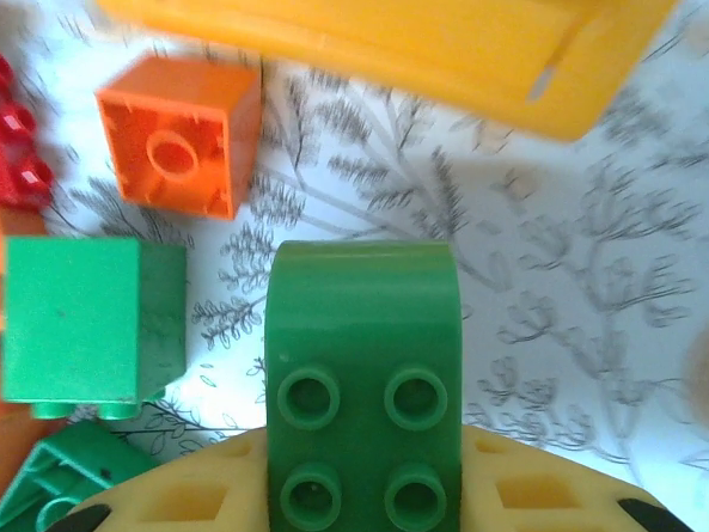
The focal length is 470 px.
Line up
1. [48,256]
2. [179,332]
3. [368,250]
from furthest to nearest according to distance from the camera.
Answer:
[179,332], [48,256], [368,250]

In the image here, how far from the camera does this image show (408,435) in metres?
0.073

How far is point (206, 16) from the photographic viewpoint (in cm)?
10.3

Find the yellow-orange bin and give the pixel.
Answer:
(377, 35)

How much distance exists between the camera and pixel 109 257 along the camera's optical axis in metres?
0.106

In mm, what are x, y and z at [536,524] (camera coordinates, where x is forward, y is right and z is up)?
(58, 23, -33)

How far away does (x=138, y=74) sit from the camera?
0.379 ft

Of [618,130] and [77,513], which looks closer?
[77,513]

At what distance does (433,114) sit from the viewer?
0.139 meters

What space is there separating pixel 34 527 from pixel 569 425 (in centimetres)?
14.9

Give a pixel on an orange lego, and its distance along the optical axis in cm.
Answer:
(179,147), 12.2 cm

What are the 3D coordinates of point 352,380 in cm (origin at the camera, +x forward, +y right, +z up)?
(7.3, 0.0, -1.8)

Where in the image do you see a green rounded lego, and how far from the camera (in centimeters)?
(364, 393), 7.3 centimeters

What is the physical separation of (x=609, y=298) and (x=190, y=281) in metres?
0.125

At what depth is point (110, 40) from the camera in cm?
13.9

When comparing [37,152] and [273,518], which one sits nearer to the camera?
[273,518]

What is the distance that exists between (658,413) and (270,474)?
0.403ft

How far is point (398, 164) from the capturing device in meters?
0.139

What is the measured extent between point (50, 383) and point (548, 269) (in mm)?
134

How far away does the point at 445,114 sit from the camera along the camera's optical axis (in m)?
0.139
